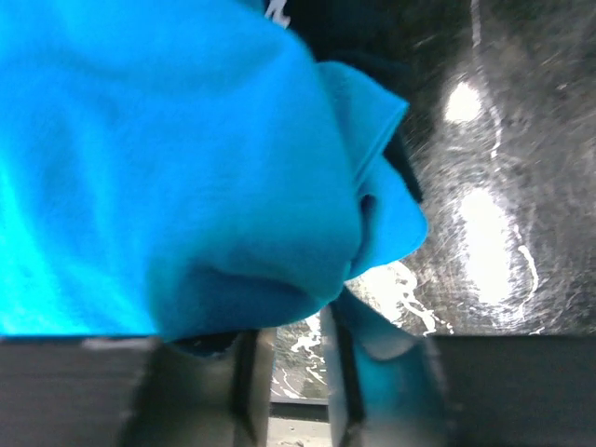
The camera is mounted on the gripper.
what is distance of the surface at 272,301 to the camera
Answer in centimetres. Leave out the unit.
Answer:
9.7
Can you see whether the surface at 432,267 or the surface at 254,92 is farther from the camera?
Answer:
surface at 432,267
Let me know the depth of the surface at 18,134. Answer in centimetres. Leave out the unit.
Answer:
8.6
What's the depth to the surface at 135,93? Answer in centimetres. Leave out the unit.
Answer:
8.4
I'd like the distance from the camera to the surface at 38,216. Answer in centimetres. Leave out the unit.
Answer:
9.1
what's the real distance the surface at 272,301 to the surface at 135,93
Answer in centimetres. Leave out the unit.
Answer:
6.1
